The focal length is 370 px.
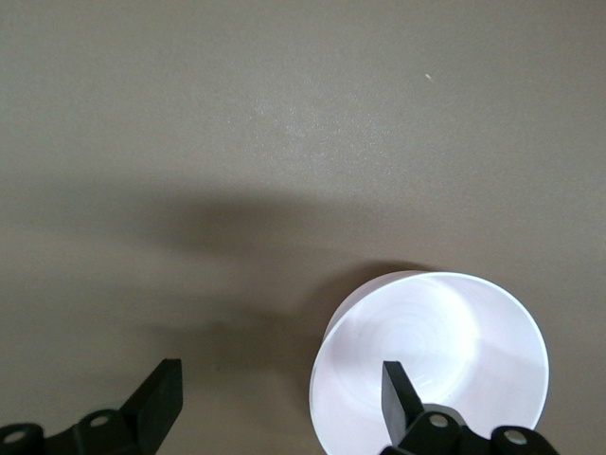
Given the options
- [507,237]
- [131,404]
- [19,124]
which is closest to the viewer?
[131,404]

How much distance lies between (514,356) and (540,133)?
0.405 feet

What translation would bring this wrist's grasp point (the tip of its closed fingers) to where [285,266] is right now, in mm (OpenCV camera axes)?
(-1, -43, 42)

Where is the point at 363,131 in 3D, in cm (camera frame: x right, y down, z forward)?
(3.1, -5.4, 19.6)

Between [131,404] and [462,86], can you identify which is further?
[462,86]

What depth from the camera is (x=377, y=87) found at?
193 millimetres

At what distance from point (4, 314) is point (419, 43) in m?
0.267

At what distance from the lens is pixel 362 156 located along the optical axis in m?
0.199

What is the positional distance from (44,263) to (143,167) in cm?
7.6

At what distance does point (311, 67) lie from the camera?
18.9cm

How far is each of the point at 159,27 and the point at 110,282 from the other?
136mm

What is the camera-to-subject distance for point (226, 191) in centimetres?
19.7

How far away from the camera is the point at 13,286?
19.8 centimetres

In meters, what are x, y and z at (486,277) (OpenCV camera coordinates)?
(0.107, 0.027, 0.216)

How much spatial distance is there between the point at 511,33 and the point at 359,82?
0.280ft

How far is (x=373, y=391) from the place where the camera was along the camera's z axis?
0.220 metres

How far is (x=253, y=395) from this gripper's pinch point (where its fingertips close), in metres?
0.068

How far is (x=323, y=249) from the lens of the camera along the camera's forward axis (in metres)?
0.206

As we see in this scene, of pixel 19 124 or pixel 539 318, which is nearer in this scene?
pixel 19 124

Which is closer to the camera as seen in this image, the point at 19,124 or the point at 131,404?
the point at 131,404

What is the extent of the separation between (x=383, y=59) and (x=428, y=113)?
0.122 feet

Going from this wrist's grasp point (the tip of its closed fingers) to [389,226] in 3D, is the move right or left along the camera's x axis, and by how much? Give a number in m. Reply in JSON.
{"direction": "right", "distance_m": 0.057}

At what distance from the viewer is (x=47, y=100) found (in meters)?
0.183

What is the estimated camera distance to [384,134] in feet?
0.647

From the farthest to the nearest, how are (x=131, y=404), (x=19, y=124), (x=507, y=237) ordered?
(x=507, y=237) > (x=19, y=124) > (x=131, y=404)

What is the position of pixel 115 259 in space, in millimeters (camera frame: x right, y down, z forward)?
(-104, 15, 199)

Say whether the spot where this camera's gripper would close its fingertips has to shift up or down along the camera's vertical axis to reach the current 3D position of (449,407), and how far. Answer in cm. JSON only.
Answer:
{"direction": "down", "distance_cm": 4.4}
